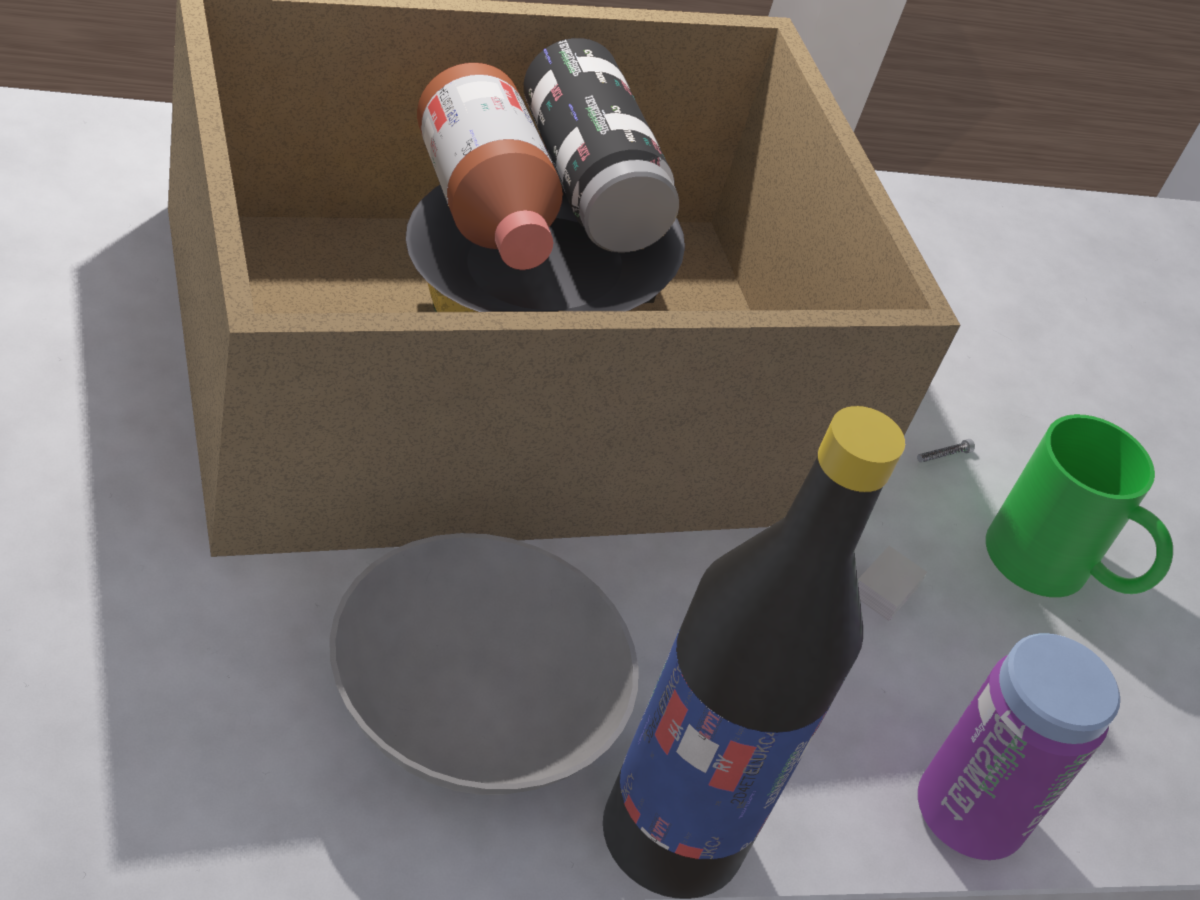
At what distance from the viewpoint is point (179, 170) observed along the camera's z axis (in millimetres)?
1007

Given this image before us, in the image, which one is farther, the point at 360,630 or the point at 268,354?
the point at 360,630

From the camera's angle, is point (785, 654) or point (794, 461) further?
point (794, 461)

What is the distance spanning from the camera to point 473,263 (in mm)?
981

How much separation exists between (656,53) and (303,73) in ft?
0.757

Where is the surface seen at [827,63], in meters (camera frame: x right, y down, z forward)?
(0.313, -0.532, 2.272)

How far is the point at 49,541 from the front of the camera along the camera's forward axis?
2.924ft

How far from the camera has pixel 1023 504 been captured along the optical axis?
100.6 cm

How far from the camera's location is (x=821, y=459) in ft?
2.125

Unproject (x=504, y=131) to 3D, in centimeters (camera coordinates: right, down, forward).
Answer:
(-5.4, -18.0, 93.3)

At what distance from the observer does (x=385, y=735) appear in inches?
32.90

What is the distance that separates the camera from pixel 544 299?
3.149 feet

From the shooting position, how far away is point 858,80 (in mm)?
2301

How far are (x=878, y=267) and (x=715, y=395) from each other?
144mm

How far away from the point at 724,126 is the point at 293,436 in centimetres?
44.1

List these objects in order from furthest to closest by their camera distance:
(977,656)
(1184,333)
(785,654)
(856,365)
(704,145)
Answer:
1. (1184,333)
2. (704,145)
3. (977,656)
4. (856,365)
5. (785,654)

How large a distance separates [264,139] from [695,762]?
53.0 cm
